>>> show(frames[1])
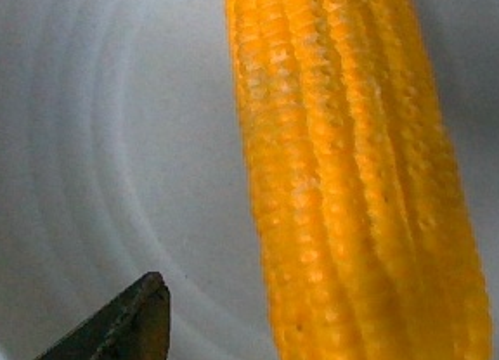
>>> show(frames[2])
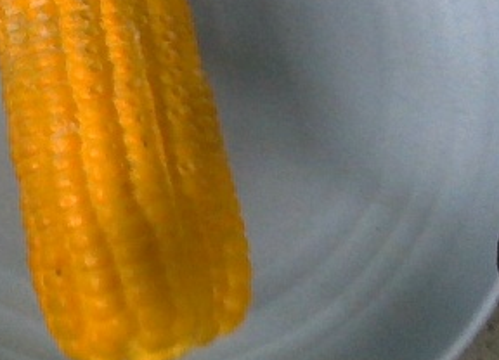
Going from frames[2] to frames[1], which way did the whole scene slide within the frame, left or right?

right

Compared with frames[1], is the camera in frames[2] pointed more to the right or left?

right

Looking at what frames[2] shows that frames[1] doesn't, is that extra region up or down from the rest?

down

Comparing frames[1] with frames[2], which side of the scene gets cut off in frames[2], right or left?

left

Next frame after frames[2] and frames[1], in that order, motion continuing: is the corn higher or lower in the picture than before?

lower

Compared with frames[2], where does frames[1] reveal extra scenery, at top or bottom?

top

